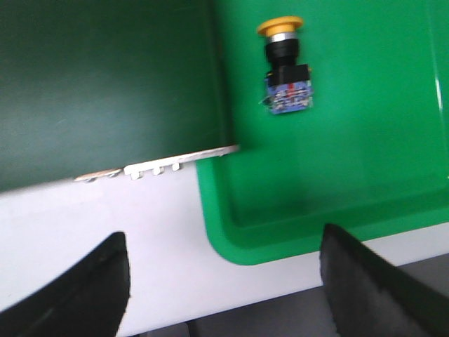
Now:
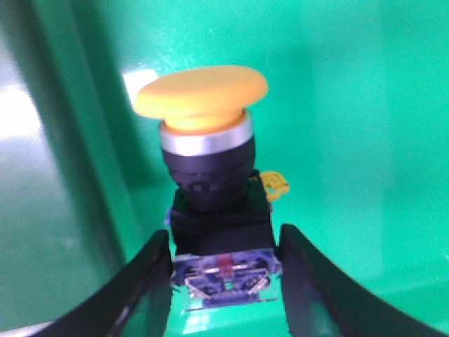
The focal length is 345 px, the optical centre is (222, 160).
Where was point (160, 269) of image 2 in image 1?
on the gripper
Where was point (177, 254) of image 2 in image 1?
on the gripper
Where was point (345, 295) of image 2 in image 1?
on the gripper
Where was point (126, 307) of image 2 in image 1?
on the gripper
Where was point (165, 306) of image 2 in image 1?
on the gripper
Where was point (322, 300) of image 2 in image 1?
on the gripper
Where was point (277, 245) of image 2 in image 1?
on the gripper
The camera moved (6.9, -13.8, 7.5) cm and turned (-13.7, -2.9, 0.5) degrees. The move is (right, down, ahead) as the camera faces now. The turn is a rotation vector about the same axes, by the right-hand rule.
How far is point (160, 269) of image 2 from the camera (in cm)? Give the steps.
Same point in image 1: it moves with the camera, so can't triangulate
Depth ≈ 8.6 cm
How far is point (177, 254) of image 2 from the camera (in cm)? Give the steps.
Same point in image 1: it moves with the camera, so can't triangulate
Depth ≈ 9.4 cm
